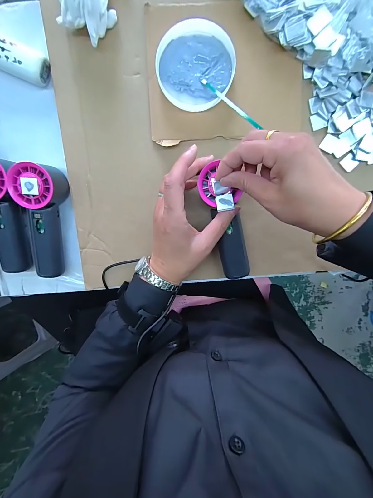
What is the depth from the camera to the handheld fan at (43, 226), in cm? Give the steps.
Edge pixels: (21, 161), (61, 275)
Physical size across the view ≈ 16.8 cm
Size in the image = √((61 − 21)² + (275 − 161)²) = 121 px
Focal length ≈ 230 px
Distance = focal length × physical size ÷ size in the image = 230 × 16.8 ÷ 121 = 31.9 cm
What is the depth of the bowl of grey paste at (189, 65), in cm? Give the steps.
Edge pixels: (195, 18), (195, 112)
Physical size across the view ≈ 12.4 cm
Size in the image = 112 − 18 = 94 px
Distance = focal length × physical size ÷ size in the image = 230 × 12.4 ÷ 94 = 30.3 cm
